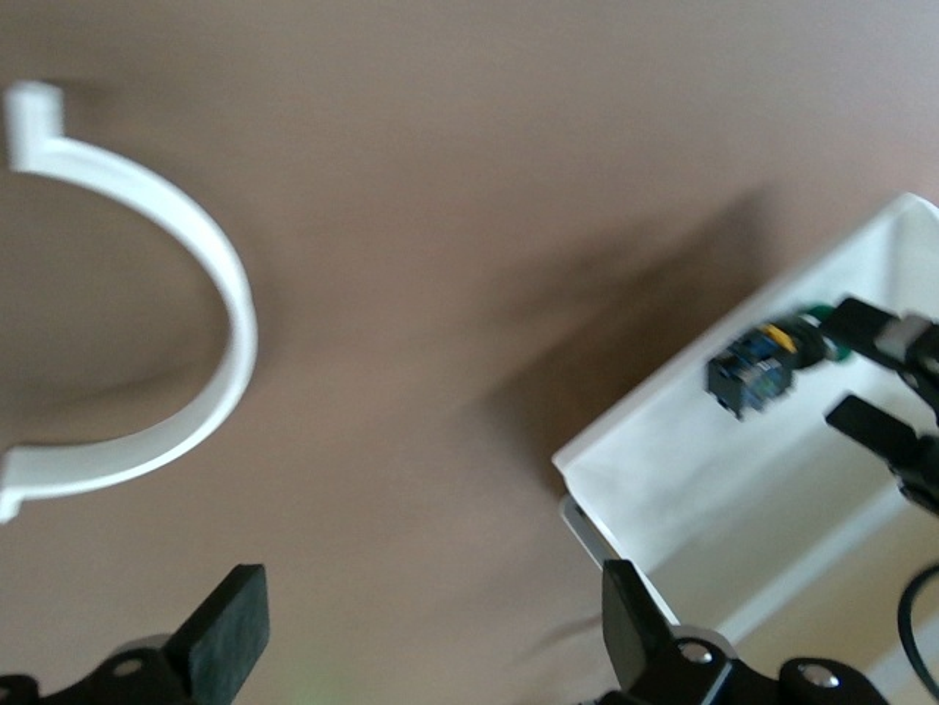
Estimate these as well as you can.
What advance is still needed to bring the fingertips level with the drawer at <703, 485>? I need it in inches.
10.6
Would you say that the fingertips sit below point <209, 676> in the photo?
no
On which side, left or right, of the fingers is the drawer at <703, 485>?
right
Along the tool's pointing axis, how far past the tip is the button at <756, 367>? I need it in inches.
6.6
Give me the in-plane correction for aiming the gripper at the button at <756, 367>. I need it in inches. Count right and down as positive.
[6.8, -1.7]
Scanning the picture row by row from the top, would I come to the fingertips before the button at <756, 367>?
no
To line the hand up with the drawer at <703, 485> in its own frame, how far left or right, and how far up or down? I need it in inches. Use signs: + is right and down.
[7.4, 2.3]
